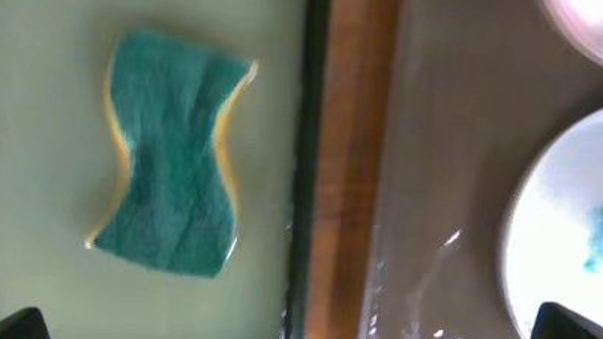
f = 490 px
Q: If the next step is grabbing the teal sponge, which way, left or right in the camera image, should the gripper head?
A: left
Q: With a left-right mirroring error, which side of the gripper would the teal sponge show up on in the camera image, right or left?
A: right
